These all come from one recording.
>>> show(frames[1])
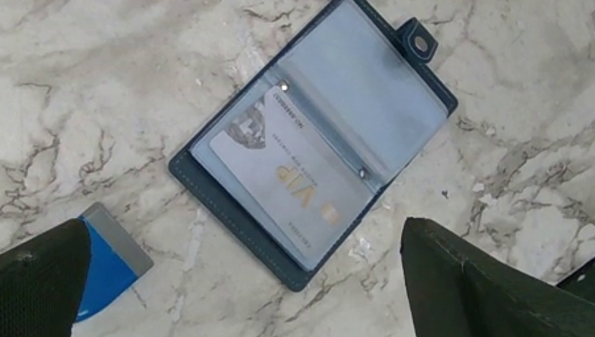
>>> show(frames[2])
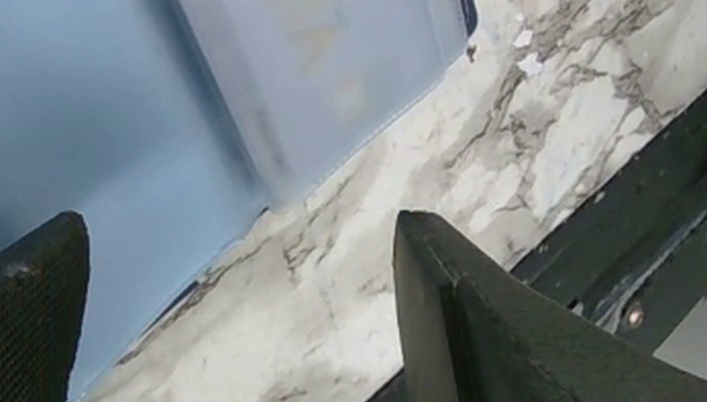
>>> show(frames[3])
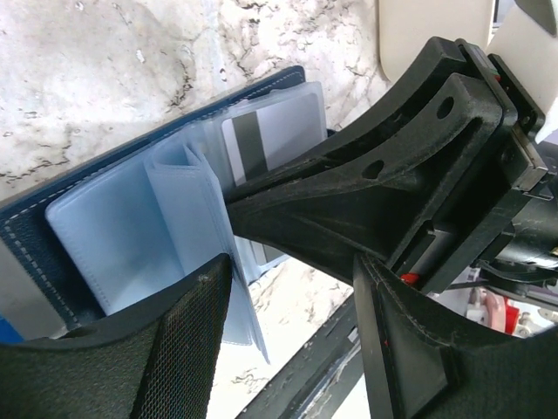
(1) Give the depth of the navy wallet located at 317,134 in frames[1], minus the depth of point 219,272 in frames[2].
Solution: 117mm.
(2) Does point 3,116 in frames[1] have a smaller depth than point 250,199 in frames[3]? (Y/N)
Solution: N.
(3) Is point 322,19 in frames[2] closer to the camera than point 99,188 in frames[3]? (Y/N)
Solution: N.
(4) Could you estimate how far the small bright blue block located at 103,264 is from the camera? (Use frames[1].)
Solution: 275mm.
